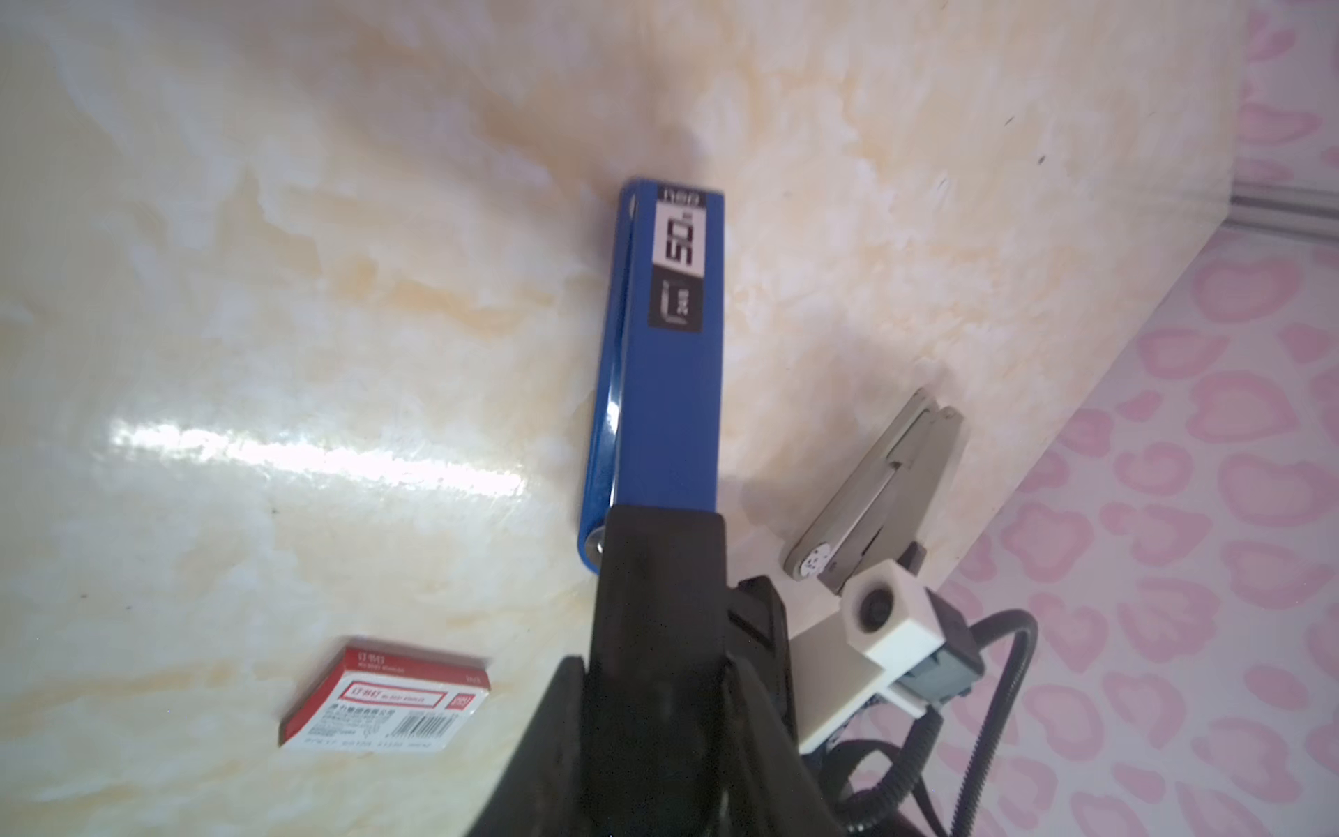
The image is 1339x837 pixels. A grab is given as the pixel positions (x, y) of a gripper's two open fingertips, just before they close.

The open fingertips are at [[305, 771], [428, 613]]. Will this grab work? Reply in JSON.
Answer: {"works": true}

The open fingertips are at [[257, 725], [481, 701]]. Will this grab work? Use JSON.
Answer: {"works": true}

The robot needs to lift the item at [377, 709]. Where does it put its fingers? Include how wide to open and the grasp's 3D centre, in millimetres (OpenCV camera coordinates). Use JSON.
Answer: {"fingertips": [[318, 752], [453, 640]], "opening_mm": 67, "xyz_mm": [-113, 111, 200]}

